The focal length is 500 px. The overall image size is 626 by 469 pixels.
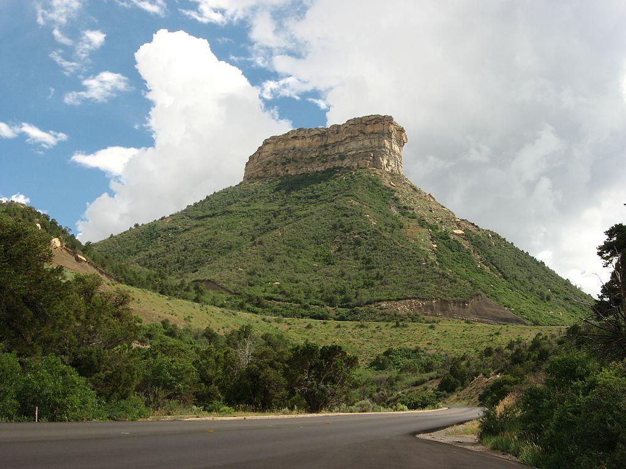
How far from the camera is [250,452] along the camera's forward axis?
9242 mm

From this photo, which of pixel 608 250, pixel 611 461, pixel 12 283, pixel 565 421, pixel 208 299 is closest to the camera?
pixel 611 461

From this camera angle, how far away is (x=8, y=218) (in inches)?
788

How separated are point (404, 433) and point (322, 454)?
814cm

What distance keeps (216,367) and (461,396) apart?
29647 mm

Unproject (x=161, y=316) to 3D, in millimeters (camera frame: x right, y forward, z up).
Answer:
(-15699, 51938, -8497)

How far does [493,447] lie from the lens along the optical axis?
13742mm

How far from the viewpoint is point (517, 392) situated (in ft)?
63.3

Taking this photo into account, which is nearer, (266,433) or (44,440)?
(44,440)

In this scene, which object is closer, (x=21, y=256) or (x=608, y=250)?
(x=21, y=256)

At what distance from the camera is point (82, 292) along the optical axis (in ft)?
75.2

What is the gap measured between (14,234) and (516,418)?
1837 cm

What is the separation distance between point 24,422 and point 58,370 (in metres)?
2.44

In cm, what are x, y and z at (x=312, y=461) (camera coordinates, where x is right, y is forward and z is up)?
(-2, 872, -394)

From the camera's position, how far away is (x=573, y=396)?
10.7 metres

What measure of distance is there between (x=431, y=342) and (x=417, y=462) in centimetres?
5644

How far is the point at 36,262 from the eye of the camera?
1909 centimetres

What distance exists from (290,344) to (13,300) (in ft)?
126

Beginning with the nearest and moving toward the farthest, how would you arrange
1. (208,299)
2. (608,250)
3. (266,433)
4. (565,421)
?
(565,421), (266,433), (608,250), (208,299)

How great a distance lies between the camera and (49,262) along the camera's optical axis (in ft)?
69.1

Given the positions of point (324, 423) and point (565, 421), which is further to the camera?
point (324, 423)

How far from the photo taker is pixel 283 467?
778 centimetres

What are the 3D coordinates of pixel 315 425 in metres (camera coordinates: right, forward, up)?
(0.10, 17.50, -6.67)
